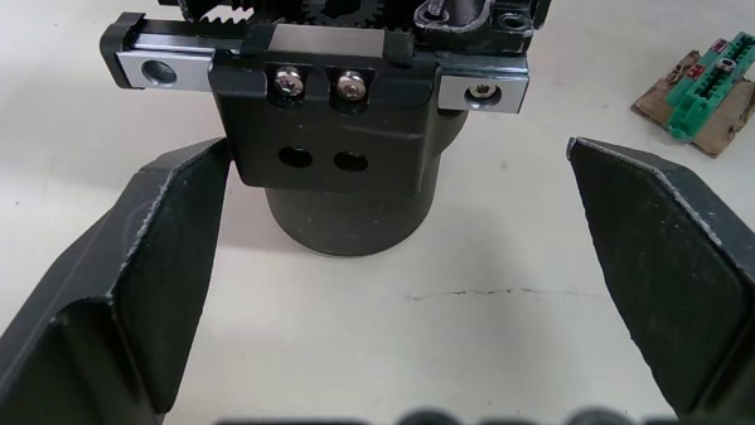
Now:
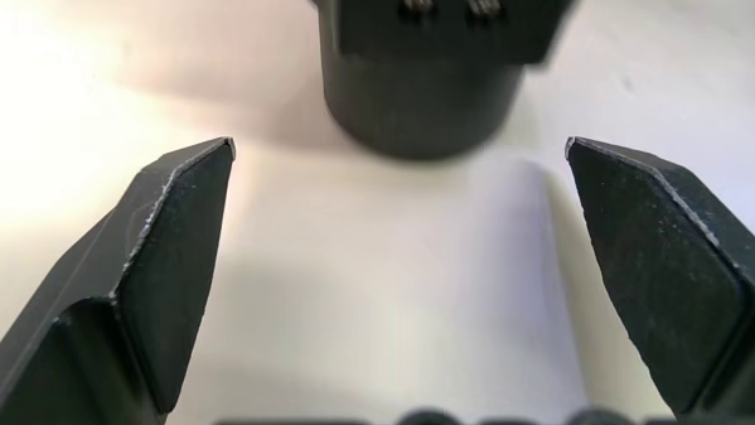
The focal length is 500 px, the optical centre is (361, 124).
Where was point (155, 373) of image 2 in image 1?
on the gripper
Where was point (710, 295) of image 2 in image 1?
on the gripper
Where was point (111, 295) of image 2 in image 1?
on the gripper
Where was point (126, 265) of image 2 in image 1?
on the gripper
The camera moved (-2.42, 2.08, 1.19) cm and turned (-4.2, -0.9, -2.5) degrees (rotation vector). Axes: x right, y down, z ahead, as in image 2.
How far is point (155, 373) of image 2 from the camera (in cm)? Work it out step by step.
Same point in image 1: it moves with the camera, so can't triangulate
Depth by eye ~ 6.4 cm
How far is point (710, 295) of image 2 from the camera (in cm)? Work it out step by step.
Same point in image 1: it moves with the camera, so can't triangulate
Depth by eye ~ 6.1 cm
